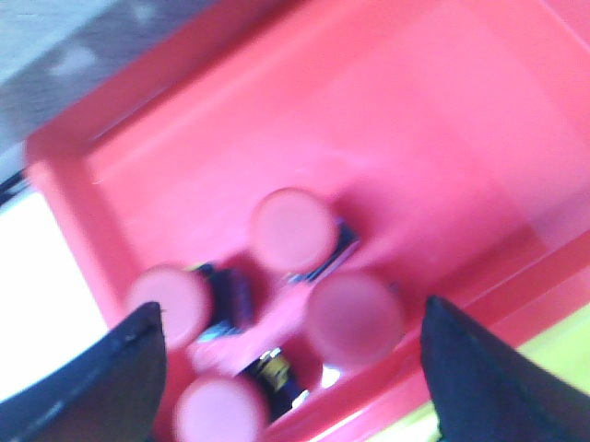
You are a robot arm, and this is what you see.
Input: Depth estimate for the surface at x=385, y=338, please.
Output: 17.2 cm
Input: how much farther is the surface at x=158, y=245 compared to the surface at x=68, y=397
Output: 21.1 cm
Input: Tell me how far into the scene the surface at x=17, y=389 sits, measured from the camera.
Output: 28.9 cm
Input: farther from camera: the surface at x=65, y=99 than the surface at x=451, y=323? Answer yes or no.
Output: yes
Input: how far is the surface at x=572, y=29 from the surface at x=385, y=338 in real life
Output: 20.5 cm
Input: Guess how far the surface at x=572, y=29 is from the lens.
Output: 25.0 cm
